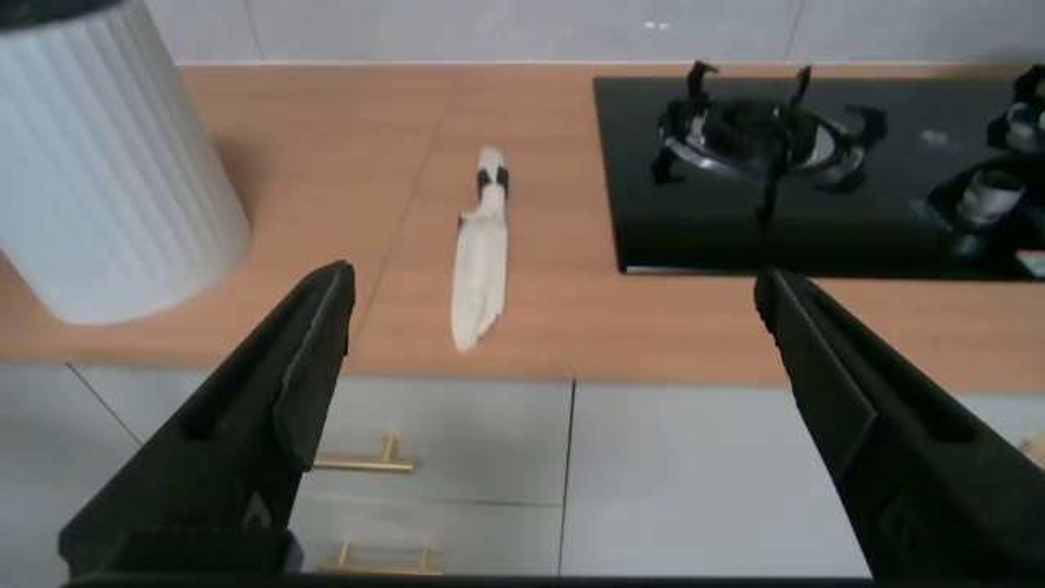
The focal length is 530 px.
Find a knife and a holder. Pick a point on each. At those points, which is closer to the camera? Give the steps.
Knife: pixel (482, 260), depth ≈ 40.6 cm
Holder: pixel (106, 164), depth ≈ 34.3 cm
Depths: 34.3 < 40.6
Closer to the camera: holder
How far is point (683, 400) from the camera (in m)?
0.368
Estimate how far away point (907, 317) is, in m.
0.373
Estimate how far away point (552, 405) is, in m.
0.401
